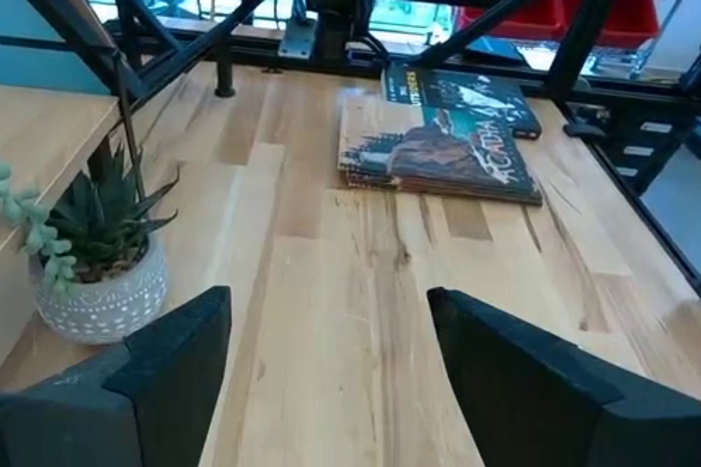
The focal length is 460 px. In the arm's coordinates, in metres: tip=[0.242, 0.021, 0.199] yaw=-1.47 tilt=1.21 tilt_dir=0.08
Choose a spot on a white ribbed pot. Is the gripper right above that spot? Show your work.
White ribbed pot: pixel (96, 314)
Where the gripper would land: below the image
Error right in the image ≈ -0.144 m
Error up in the image ≈ 0.131 m
Image right, in the arm's axes = (cos(yaw), sin(yaw)) = (cos(-1.47), sin(-1.47)) = (0.101, -0.995)
Image up, in the arm's axes = (-sin(yaw), cos(yaw)) = (0.995, 0.101)
Move = error right * image right + error up * image up = -0.144 * (0.101, -0.995) + 0.131 * (0.995, 0.101) = (0.116, 0.157) m
Goal = tip + move = (0.242, 0.021) + (0.116, 0.157) = (0.358, 0.178) m
Distance to move = sqrt(0.116^2 + 0.157^2) = 0.195 m
Lined up (within 0.02 m)? 0.195 >= 0.02, so no
